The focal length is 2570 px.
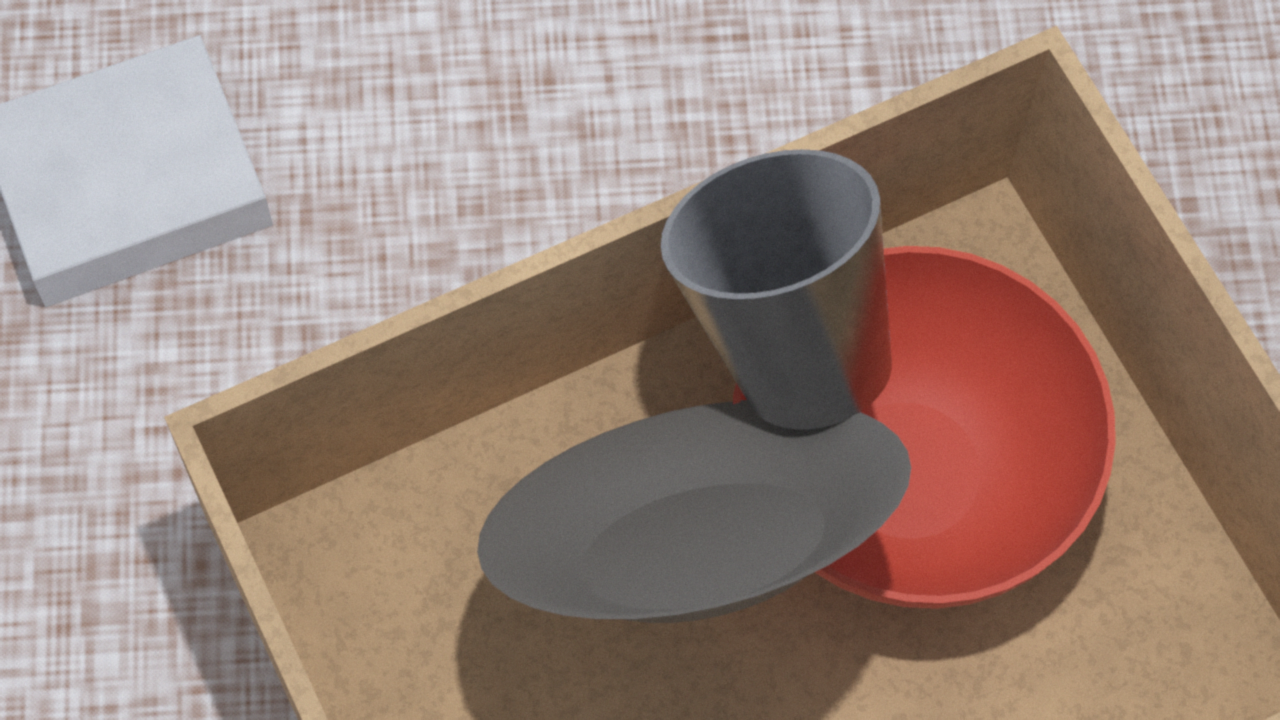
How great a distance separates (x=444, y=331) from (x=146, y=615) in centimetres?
18.7

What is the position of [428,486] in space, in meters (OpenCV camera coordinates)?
(-0.091, 0.055, 1.110)

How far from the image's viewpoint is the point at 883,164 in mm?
1091

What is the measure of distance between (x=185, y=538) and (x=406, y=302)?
0.144 m

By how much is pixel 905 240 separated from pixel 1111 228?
109 millimetres

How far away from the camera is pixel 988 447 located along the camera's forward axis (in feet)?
3.661

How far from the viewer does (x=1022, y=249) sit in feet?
3.804

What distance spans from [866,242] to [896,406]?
168mm

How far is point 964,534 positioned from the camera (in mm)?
1100

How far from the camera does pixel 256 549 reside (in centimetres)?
109.7

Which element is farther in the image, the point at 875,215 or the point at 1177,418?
the point at 1177,418

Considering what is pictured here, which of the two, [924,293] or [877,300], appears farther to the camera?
[924,293]

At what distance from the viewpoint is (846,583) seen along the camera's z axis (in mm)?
1030

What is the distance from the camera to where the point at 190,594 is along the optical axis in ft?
3.584

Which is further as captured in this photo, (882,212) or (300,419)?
(882,212)

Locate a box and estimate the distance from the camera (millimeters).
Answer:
[126, 171], 1138 millimeters

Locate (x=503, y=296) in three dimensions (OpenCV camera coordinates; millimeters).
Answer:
(-54, -25, 1025)

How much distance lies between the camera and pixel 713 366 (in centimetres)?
113.4
